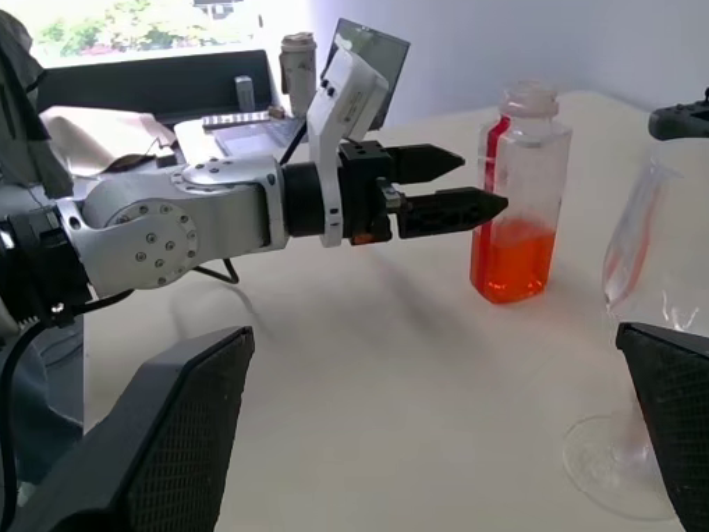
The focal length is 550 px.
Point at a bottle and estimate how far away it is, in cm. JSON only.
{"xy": [517, 194], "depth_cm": 36.7}
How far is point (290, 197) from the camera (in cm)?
34.2
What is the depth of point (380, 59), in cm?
104.7
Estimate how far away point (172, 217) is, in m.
0.31
